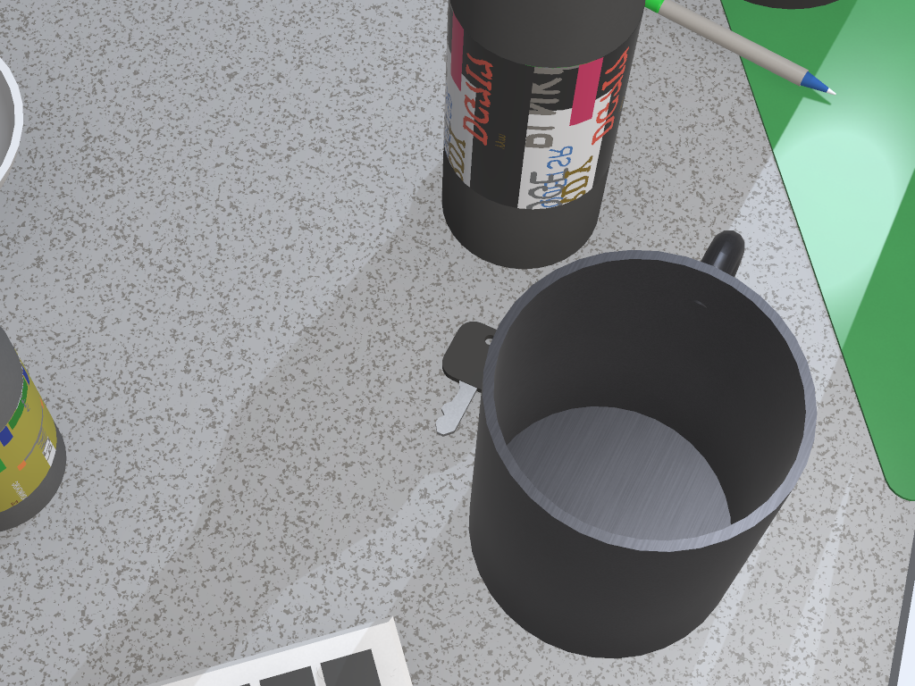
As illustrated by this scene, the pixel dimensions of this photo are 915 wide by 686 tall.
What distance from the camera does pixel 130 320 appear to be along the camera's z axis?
0.493 metres

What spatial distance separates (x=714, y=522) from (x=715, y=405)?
4.3 cm

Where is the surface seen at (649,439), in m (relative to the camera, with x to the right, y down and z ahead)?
(0.066, 0.033, 0.473)

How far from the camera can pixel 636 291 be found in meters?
0.408

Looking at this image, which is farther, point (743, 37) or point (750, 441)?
point (743, 37)

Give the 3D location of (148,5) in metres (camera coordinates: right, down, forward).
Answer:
(-0.126, -0.138, 0.562)

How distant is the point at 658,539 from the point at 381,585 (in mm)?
93

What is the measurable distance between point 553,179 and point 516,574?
0.437ft

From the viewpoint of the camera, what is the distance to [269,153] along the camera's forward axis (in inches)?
20.82

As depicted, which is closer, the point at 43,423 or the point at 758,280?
the point at 43,423

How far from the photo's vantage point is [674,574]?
1.209 ft

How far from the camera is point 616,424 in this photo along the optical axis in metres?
0.475

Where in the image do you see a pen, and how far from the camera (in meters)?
(736,44), 0.551 meters

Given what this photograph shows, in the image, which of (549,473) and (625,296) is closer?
(625,296)

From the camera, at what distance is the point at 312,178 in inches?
20.63

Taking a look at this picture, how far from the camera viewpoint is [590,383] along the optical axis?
46.1 centimetres

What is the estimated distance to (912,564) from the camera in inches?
17.78

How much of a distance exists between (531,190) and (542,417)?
0.255ft
